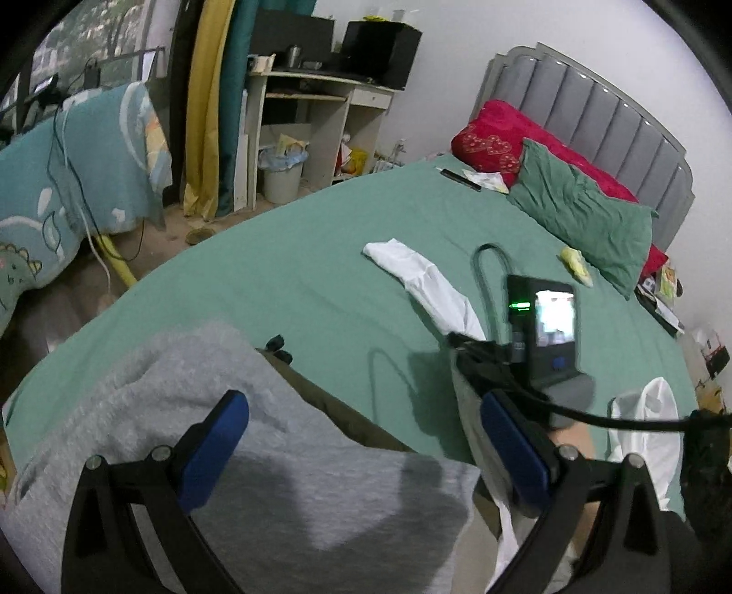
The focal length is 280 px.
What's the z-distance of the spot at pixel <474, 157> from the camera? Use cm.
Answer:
99.1 cm
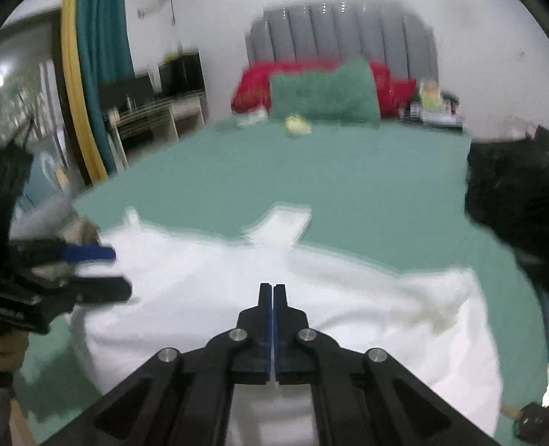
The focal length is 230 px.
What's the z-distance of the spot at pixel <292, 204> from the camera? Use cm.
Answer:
35.2 cm
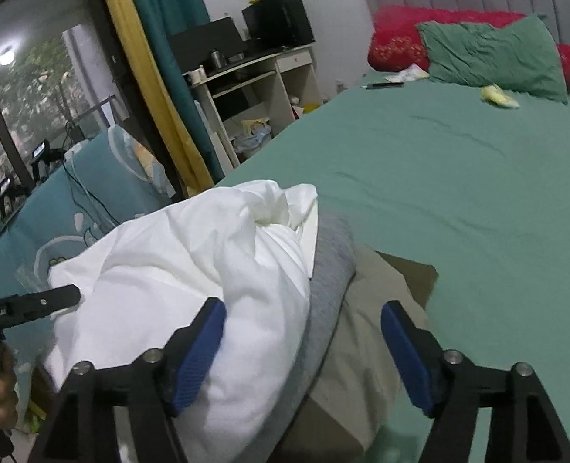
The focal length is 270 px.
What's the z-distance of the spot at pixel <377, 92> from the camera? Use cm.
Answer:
81.3 cm
